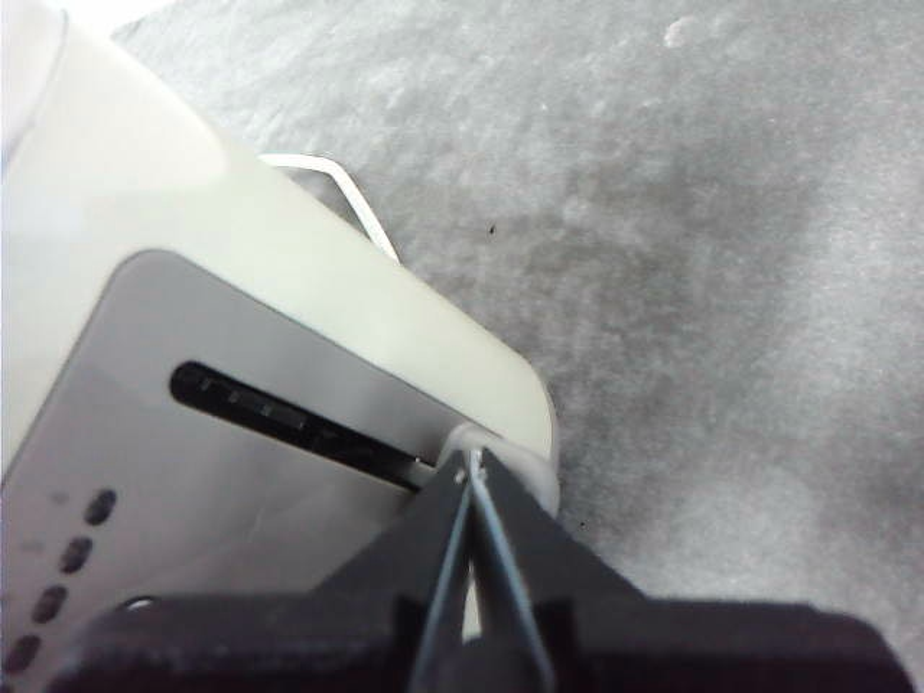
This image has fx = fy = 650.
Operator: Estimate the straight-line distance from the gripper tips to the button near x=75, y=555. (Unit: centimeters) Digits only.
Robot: 6.5
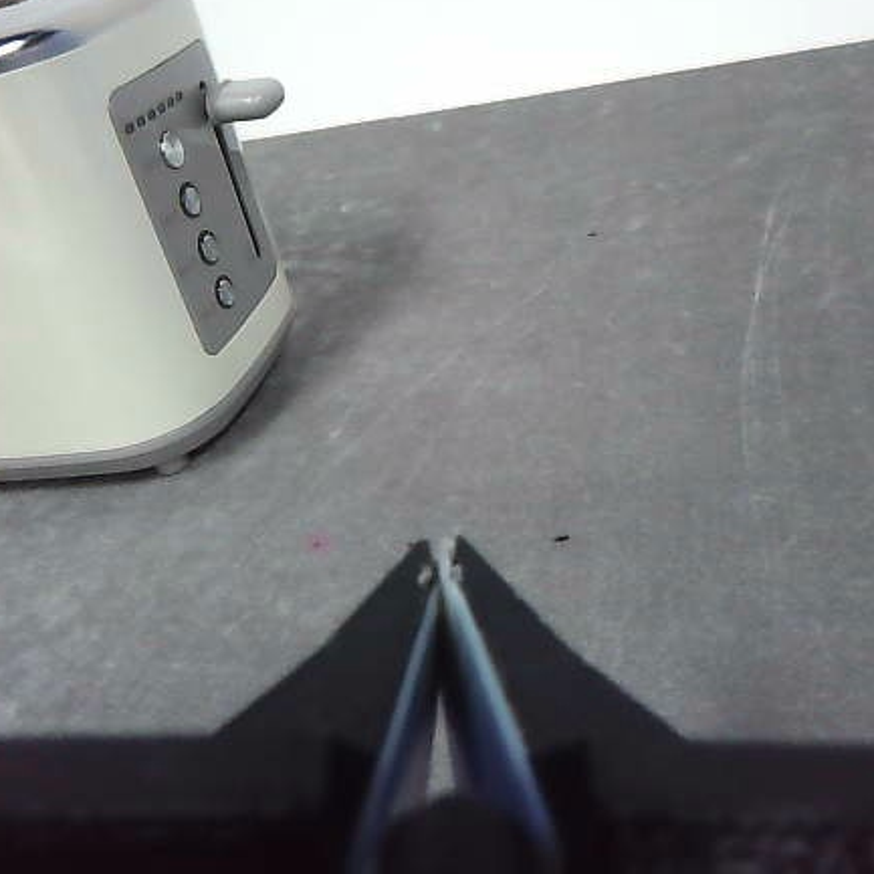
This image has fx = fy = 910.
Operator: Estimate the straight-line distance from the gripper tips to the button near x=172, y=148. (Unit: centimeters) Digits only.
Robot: 28.5
